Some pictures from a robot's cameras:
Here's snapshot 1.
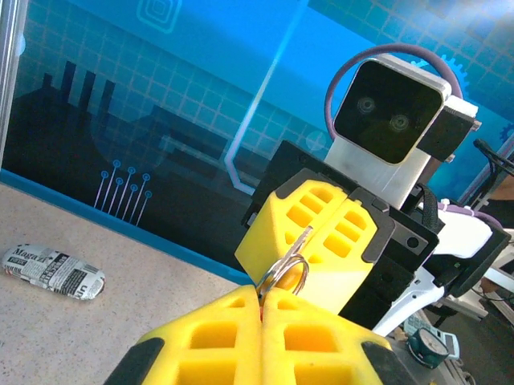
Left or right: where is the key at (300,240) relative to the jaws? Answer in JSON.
{"result": "right"}
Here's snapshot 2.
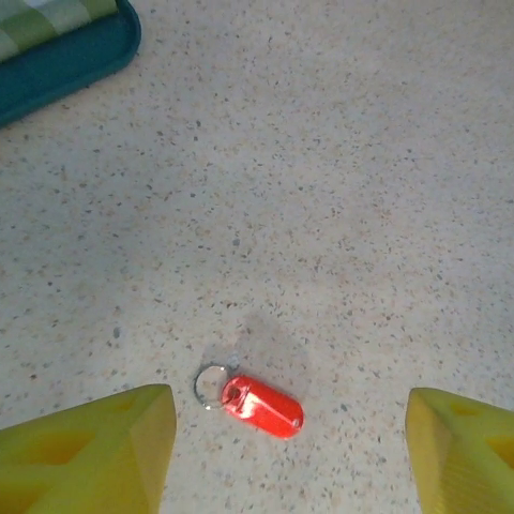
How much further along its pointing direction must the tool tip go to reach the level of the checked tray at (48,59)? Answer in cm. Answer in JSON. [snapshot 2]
{"result_cm": 19.8}
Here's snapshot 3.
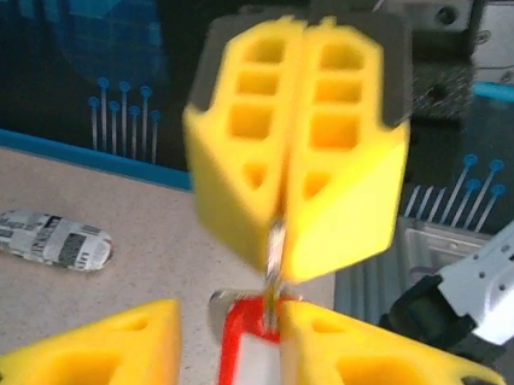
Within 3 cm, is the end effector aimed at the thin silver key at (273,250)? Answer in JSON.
{"result": true}
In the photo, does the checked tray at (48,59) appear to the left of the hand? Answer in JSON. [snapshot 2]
{"result": true}
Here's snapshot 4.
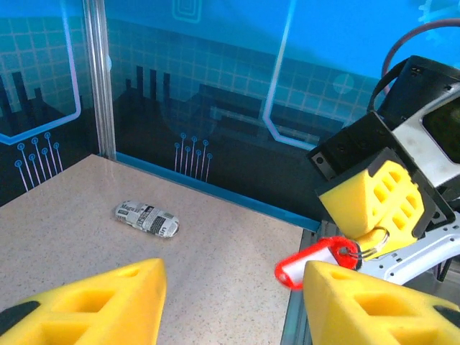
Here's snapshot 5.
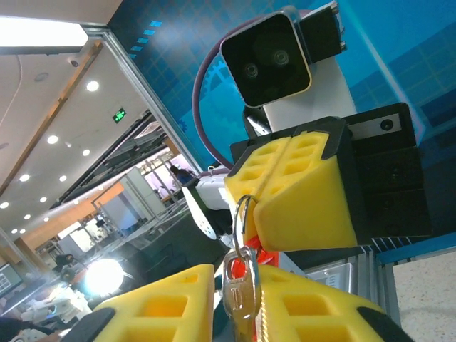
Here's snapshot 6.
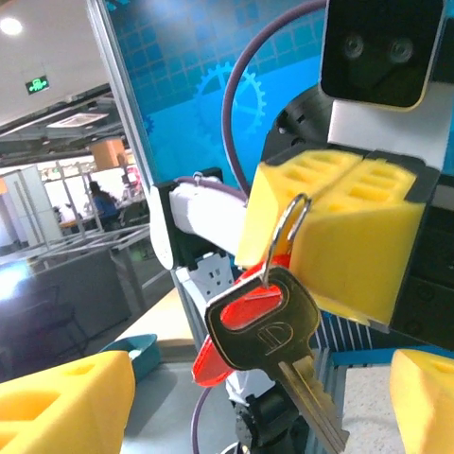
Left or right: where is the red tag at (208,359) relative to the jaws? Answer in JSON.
{"result": "left"}
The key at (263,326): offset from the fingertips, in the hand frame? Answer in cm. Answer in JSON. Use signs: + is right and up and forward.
{"right_cm": 0.1, "up_cm": 1.3, "forward_cm": 0.1}
